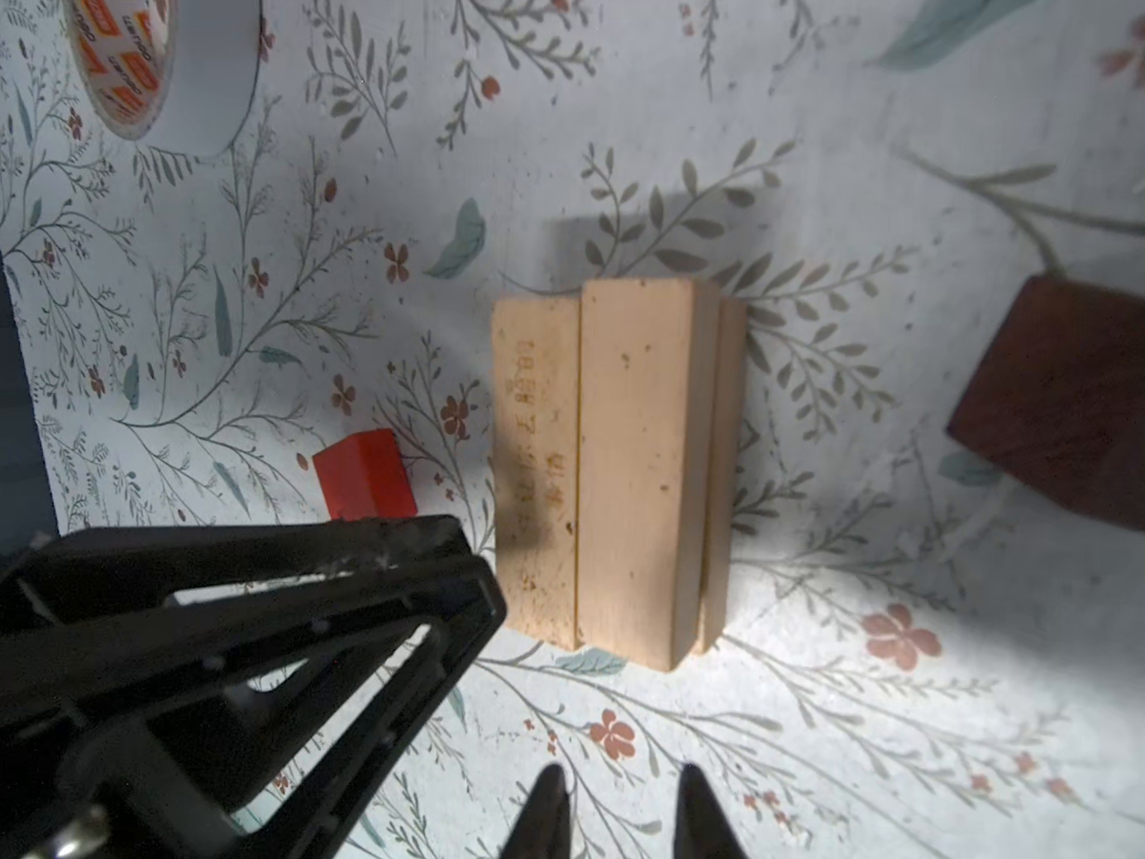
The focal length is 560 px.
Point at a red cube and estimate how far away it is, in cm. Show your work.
Location: (360, 466)
Edges: (323, 494), (405, 468)
Size in the image = sqrt((405 - 323)^2 + (494 - 468)^2) = 86 px
Actual size: about 3.0 cm
Depth = focal length * actual size / size in the image = 560 * 3.0 / 86 = 19.5 cm
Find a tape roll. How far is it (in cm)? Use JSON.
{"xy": [167, 50], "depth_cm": 17.8}
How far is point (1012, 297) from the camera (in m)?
0.099
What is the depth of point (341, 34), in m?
0.171
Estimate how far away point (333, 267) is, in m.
0.195
